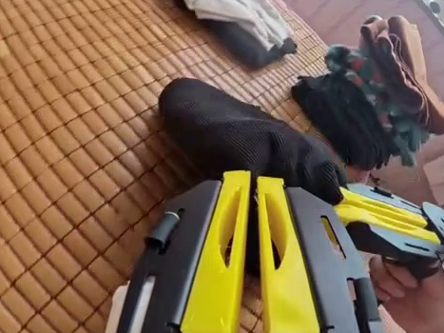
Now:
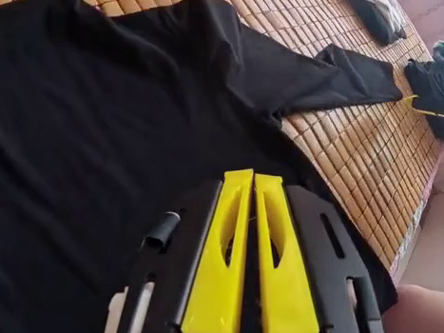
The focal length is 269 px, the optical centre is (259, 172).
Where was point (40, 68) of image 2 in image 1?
out of view
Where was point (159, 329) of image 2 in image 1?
on the gripper
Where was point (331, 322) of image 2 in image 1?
on the gripper
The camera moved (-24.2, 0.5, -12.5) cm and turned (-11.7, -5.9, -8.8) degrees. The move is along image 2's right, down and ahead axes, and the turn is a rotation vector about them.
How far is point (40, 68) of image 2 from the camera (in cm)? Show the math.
Same point in image 1: out of view, so can't triangulate
Depth ≈ 20.3 cm
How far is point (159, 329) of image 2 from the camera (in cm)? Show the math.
Same point in image 1: it moves with the camera, so can't triangulate
Depth ≈ 5.9 cm
